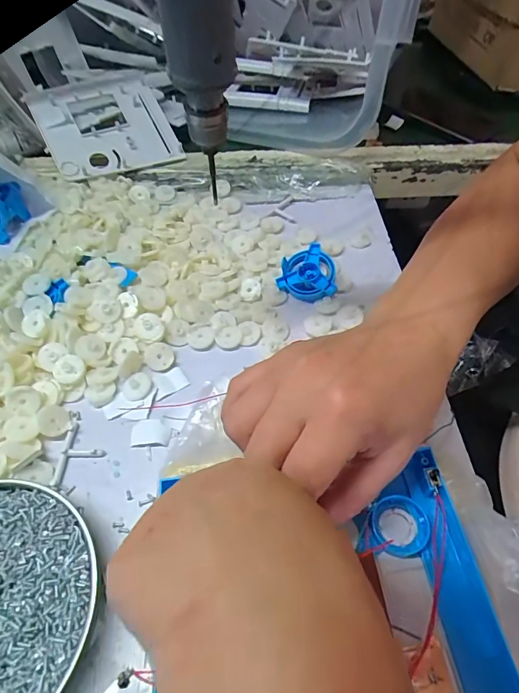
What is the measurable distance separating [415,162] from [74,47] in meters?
0.51

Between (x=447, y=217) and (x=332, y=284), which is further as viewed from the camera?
(x=332, y=284)

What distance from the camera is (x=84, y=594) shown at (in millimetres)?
222

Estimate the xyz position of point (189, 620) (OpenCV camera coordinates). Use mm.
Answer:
(-18, 71, 105)

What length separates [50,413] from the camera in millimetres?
297

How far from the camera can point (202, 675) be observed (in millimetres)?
92

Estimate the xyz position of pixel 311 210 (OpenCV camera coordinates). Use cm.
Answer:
(6.0, -15.7, 47.3)

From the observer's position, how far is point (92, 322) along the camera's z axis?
0.34 metres

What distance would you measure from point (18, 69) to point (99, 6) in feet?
0.44

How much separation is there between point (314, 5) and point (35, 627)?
27.77 inches

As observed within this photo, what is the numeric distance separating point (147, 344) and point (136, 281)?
66mm

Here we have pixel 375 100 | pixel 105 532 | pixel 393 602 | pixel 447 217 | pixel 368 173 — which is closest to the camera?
pixel 393 602

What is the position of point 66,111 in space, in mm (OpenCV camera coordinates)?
(-221, -269, 467)

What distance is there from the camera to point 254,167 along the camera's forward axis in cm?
49.2

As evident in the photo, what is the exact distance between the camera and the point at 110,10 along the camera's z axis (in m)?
0.53

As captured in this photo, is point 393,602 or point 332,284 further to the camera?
point 332,284

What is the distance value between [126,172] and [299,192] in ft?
0.67

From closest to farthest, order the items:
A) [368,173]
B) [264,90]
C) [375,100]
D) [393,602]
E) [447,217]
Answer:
[393,602] < [447,217] < [375,100] < [368,173] < [264,90]

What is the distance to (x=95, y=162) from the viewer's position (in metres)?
0.47

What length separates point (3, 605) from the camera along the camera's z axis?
0.22 m

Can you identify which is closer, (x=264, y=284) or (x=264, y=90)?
(x=264, y=284)

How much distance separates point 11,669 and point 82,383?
0.17 m

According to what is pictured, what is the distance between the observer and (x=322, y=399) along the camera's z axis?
0.587 feet
